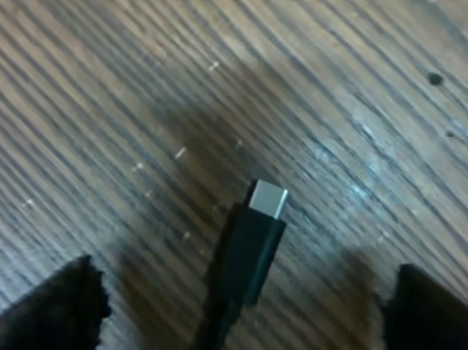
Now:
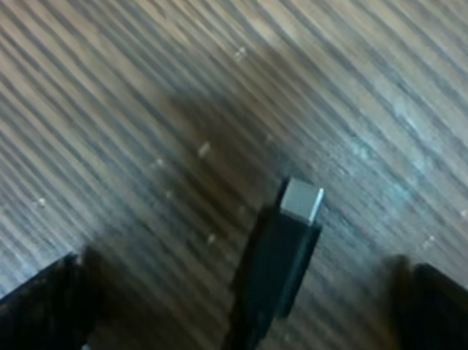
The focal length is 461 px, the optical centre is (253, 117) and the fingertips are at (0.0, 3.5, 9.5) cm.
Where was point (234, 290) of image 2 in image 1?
[207, 282]
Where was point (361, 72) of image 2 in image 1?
[323, 84]
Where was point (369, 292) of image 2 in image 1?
[329, 283]
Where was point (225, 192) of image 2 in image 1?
[200, 193]
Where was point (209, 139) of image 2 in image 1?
[186, 144]
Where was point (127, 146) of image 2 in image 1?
[111, 151]
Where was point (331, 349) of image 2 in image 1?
[296, 334]
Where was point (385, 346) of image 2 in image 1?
[345, 330]
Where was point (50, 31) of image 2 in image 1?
[39, 45]
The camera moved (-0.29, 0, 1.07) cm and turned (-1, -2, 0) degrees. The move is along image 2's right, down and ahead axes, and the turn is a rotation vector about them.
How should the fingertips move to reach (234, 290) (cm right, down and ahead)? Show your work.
In image 1: (207, 282)
Lens distortion: small
Corrected for the turn = (207, 282) rotated by (1, 2, 0) degrees = (223, 273)
Parallax in y = 273 − 290 = -17 px
Pixels from centre = 273 − 117 = 156 px
Depth = (focal length × move down − pixels from centre × move ahead) ÷ parallax = (461 × 0 − 156 × 1.07) ÷ (-17) = (0 − 166.92) ÷ (-17) = -166.92 ÷ (-17) = 9.8 cm
Right of the camera = (x − centre x) × depth ÷ focal length = (234 − 253) × 9.8 ÷ 461 = -0.4 cm
Down from the camera = (y − centre y) × depth ÷ focal length = (290 − 117) × 9.8 ÷ 461 = 3.7 cm
From the fingertips = (right, down, depth) − fingertips = (-0.4, 3.7, 9.8) − (0.0, 3.5, 9.5) = (-0.4, 0.2, 0.3) cm
Between the fingers? yes
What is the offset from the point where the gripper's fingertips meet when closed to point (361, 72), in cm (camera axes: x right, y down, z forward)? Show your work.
In image 1: (323, 84)
Lens distortion: small
Corrected for the turn = (323, 84) rotated by (1, 2, 0) degrees = (340, 76)
Parallax in x = 340 − 361 = -21 px
Pixels from centre = 340 − 253 = 87 px
Depth = (focal length × move right − pixels from centre × move ahead) ÷ parallax = (461 × (-0.29) − 87 × 1.07) ÷ (-21) = (-133.69 − 93.09) ÷ (-21) = -226.78 ÷ (-21) = 10.8 cm
Right of the camera = (x − centre x) × depth ÷ focal length = (361 − 253) × 10.8 ÷ 461 = 2.5 cm
Down from the camera = (y − centre y) × depth ÷ focal length = (72 − 117) × 10.8 ÷ 461 = -1.1 cm
From the fingertips = (right, down, depth) − fingertips = (2.5, -1.1, 10.8) − (0.0, 3.5, 9.5) = (2.5, -4.6, 1.3) cm
Between the fingers? no
